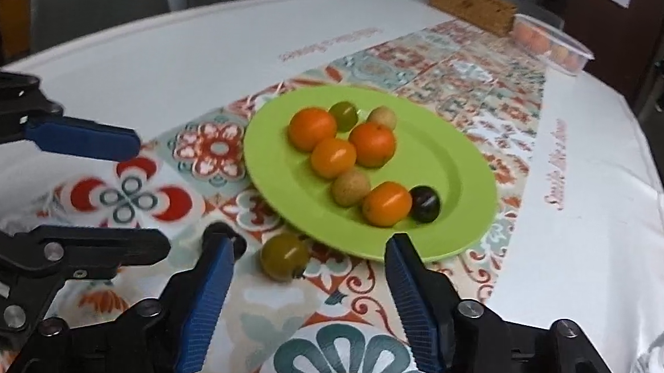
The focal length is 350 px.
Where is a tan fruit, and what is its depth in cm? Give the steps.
Pixel: (349, 189)
Opposite edges: (333, 199), (367, 177)
Apparent size = sqrt((367 - 333)^2 + (199 - 177)^2) = 40 px
True size: about 2.9 cm
Distance = focal length * true size / apparent size = 350 * 2.9 / 40 = 25.4 cm
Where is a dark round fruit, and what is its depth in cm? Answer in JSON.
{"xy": [425, 201], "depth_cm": 23.9}
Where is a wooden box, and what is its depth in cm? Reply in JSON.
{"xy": [485, 11], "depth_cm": 84.9}
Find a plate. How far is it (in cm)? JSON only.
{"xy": [435, 155], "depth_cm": 32.2}
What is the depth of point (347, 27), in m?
0.62
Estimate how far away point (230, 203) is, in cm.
24.5
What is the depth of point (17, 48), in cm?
75.0
